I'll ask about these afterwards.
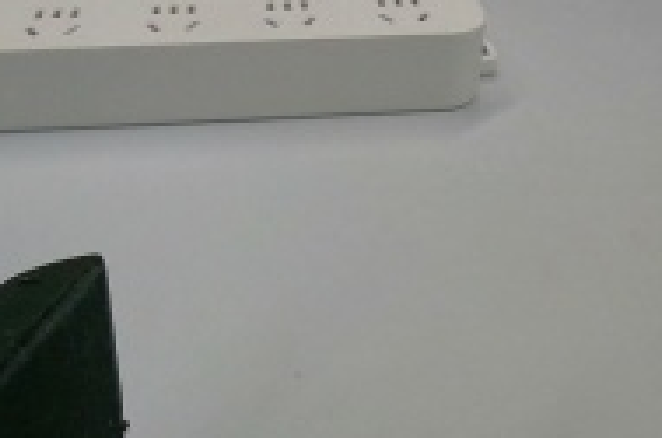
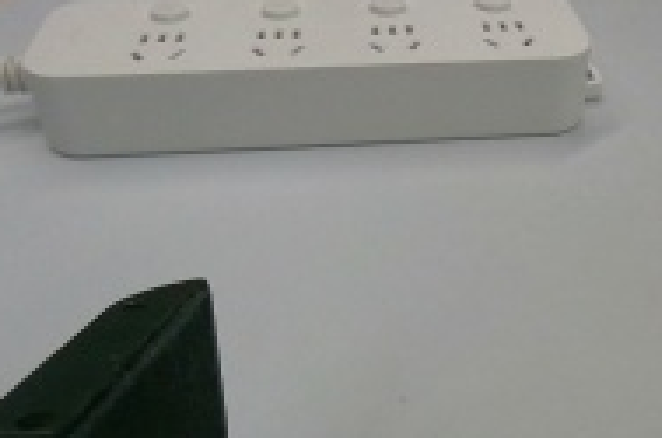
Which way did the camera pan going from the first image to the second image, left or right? left
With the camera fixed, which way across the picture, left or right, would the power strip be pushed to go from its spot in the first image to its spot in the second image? right
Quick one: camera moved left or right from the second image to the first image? right
